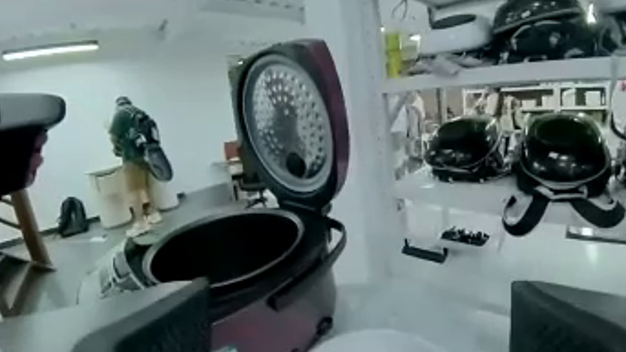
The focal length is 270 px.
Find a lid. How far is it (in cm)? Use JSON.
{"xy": [291, 103], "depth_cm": 43.0}
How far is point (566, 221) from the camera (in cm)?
68.3
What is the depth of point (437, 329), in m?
0.412
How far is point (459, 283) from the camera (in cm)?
106.3
